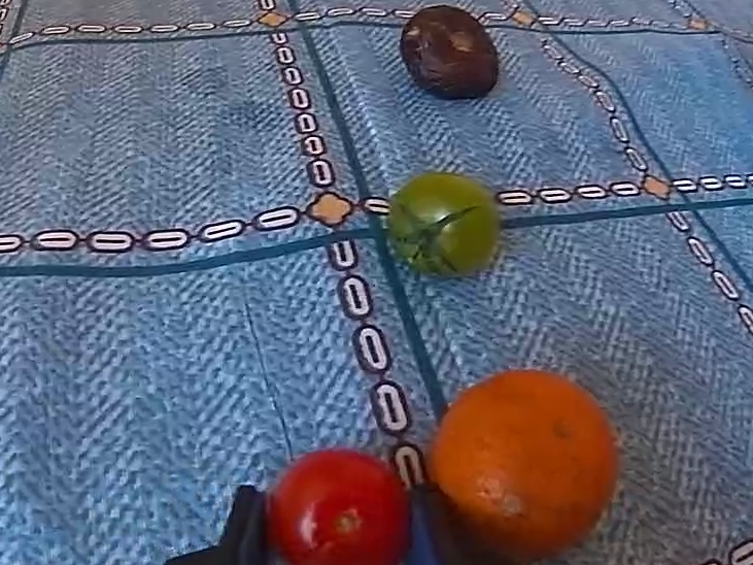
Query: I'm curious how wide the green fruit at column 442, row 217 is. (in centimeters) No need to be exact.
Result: 3 cm
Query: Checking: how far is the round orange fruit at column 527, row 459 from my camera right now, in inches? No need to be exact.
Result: 4 in
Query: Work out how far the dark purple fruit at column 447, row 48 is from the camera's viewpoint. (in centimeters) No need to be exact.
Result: 22 cm
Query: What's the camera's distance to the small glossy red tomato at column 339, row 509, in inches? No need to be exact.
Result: 4 in
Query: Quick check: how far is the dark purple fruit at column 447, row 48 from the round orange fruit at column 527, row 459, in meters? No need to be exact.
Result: 0.17 m
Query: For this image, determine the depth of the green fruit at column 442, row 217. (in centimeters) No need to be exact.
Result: 16 cm
